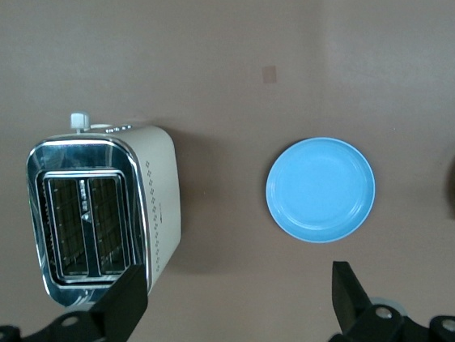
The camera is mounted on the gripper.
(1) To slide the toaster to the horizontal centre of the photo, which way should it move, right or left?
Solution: Right
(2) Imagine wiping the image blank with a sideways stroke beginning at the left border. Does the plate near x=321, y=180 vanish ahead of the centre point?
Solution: No
